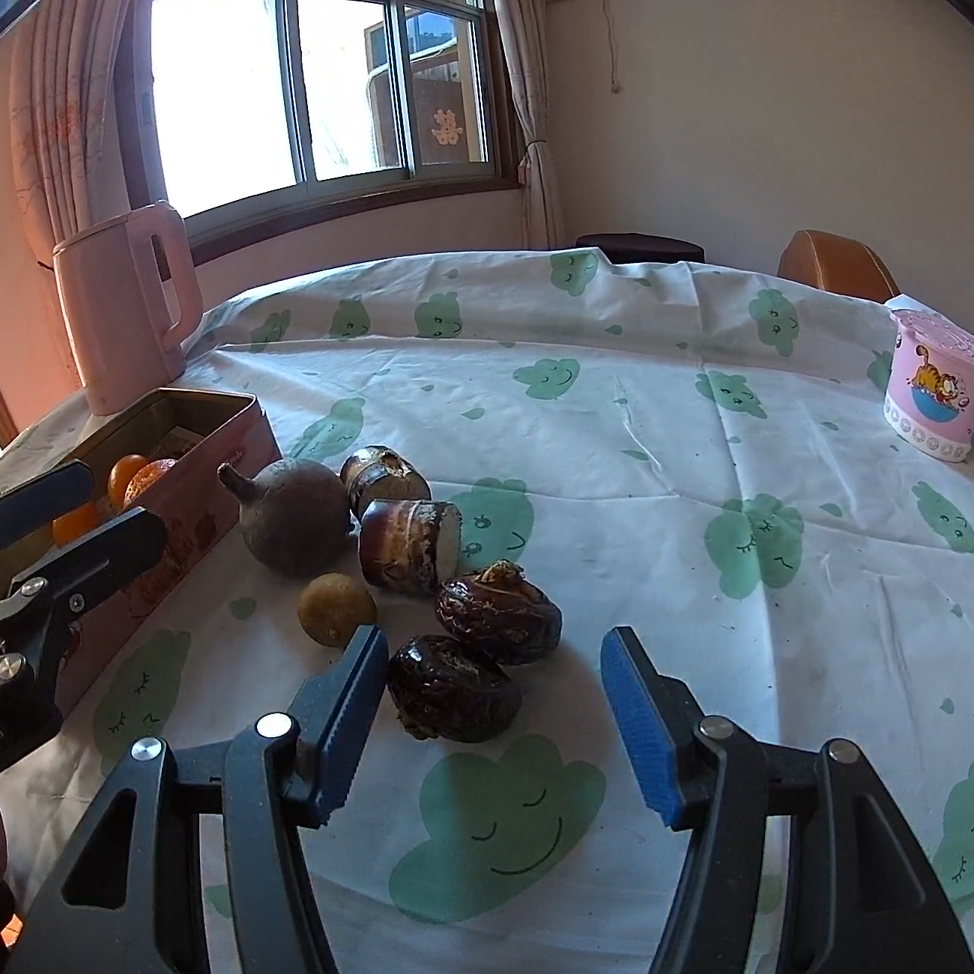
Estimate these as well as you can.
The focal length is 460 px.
hey, quick one: if someone slid the yellow-brown round fruit at pixel (334, 603) over to the orange at pixel (126, 468), would it be getting closer to the camera or farther from it?
Answer:
farther
From the camera's view, to reach the yellow-brown round fruit at pixel (334, 603), which way must the orange at pixel (126, 468) travel horizontally?
Answer:
right
Keeping the orange at pixel (126, 468) where it is, which way must the dark purple fruit at pixel (492, 610) be moved to reach it, right or left?
Answer:
left
The dark purple fruit at pixel (492, 610) is the goal; which way does the orange at pixel (126, 468) move relative to the camera: farther or closer?
Answer:
closer
Is the dark purple fruit at pixel (492, 610) narrow enough to go between the gripper's fingers at their full opening of 0.016 m? Write 1 for yes and 0 for no.
Answer:
0
